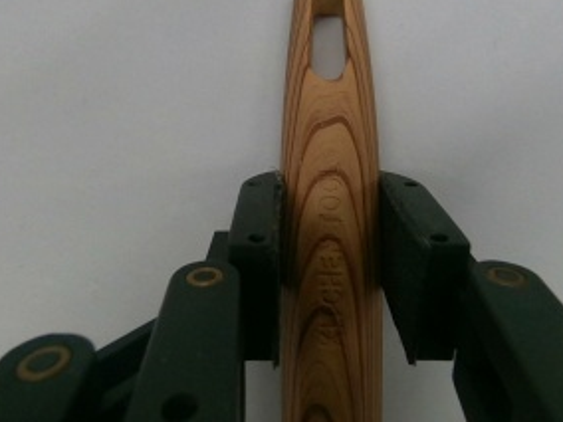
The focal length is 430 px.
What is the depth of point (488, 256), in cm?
10.9
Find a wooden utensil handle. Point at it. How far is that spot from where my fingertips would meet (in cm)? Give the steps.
Where the fingertips would meet: pixel (320, 213), depth ≈ 11.4 cm
Wooden utensil handle: pixel (332, 317), depth ≈ 8.5 cm
Forward = object depth − fingertip depth = 8.5 − 11.4 = -2.9 cm
Right of the fingertips ≈ 0.0 cm
Down from the fingertips ≈ 1.9 cm
Straight-line distance = √(forward² + right² + down²) = √((-2.9)² + 0.0² + 1.9²) = 3.5 cm
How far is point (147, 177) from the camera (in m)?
0.110
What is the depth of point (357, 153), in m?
0.089
